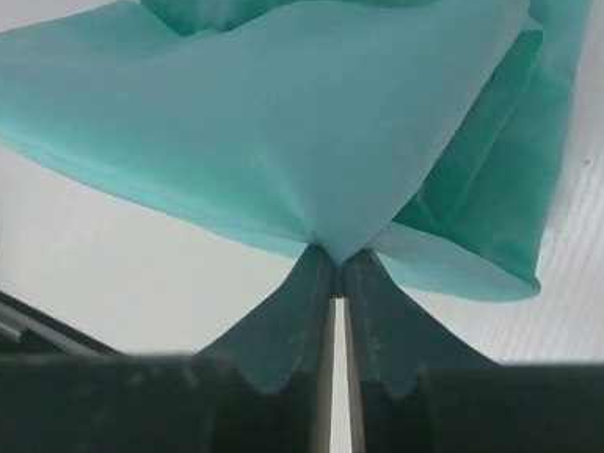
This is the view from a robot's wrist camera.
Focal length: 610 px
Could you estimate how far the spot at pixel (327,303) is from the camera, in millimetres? 102 millimetres
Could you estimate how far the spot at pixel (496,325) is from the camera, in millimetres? 328 millimetres
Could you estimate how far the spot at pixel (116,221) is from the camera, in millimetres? 446 millimetres
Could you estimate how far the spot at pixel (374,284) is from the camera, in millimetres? 107 millimetres
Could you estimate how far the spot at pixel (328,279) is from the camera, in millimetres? 113 millimetres
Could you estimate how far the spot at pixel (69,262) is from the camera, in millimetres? 486 millimetres
